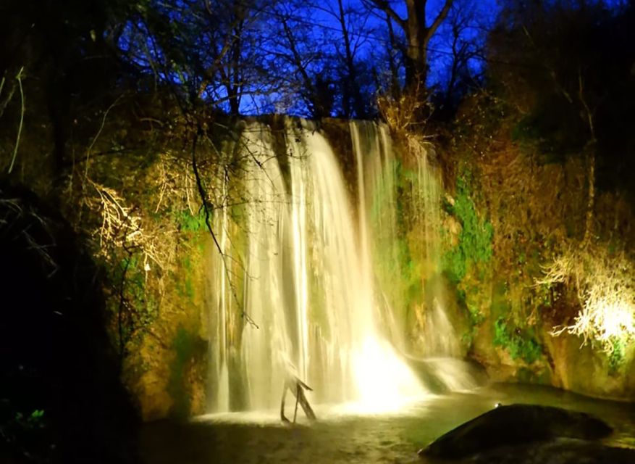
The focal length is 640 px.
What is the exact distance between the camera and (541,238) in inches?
443

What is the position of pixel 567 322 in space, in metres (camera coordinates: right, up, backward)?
(4.18, -1.51, -10.68)

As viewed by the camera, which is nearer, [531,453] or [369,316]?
[531,453]

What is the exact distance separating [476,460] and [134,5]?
5711 mm

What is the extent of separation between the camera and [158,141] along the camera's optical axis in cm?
922

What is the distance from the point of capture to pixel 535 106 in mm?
11039

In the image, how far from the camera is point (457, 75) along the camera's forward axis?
20.9 metres

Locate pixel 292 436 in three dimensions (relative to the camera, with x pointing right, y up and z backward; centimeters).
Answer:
(-31, -260, -814)

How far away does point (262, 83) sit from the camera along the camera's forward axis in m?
11.0

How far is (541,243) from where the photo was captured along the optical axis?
11234 millimetres

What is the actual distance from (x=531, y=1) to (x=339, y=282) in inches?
241

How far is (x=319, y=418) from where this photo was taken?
897 cm

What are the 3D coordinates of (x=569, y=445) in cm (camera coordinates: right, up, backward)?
(251, -212, -636)

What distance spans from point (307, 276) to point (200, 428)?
3378 mm

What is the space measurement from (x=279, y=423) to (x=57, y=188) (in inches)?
168

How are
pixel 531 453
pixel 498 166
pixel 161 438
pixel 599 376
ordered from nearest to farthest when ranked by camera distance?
pixel 531 453 → pixel 161 438 → pixel 599 376 → pixel 498 166

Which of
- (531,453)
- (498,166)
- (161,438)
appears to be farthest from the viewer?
(498,166)

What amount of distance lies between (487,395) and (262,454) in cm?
457

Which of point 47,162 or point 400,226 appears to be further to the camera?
point 400,226

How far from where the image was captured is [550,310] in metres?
11.0

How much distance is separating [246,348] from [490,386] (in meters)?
4.47

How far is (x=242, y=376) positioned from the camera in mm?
9734

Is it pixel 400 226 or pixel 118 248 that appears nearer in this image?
pixel 118 248
